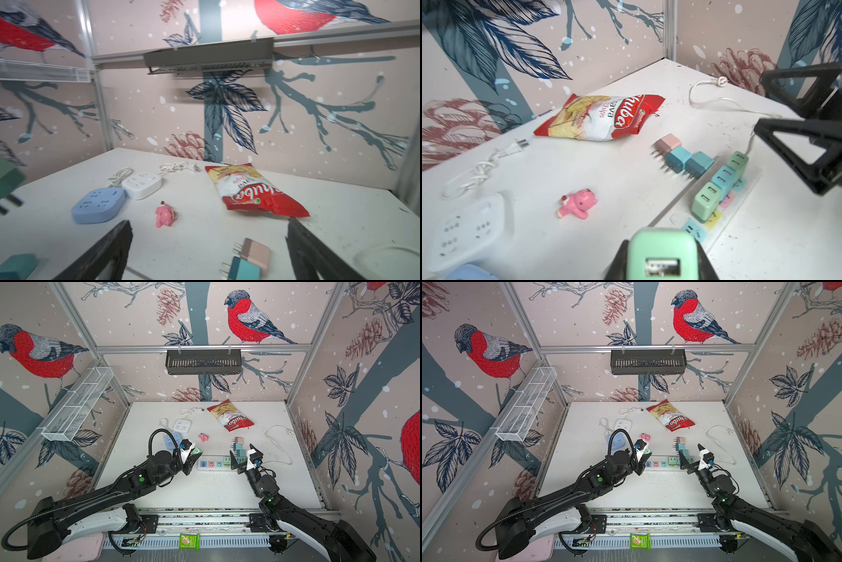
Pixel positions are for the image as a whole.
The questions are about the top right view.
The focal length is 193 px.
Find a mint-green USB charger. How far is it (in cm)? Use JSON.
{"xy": [661, 264], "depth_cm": 7.0}
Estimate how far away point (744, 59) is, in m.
0.638
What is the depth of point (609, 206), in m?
0.353
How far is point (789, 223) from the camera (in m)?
0.326
